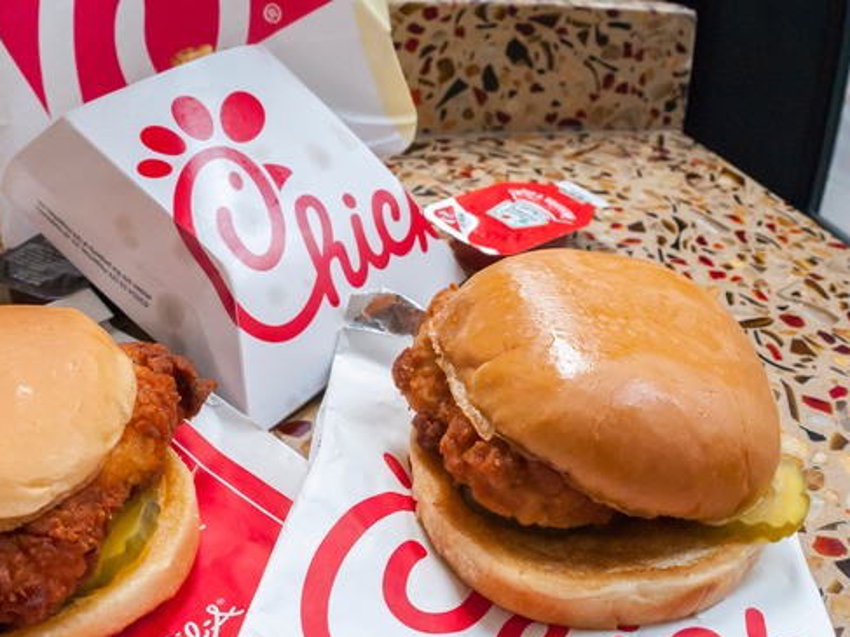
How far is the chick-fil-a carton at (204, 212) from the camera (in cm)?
48.5
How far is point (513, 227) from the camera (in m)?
0.563
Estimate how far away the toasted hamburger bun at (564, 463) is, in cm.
39.4
